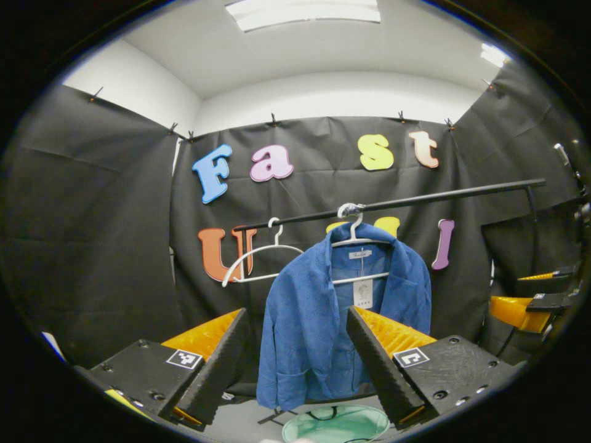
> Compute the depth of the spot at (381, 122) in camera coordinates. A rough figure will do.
37 in
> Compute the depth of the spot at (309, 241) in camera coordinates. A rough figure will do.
34 in
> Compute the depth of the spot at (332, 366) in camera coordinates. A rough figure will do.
14 in
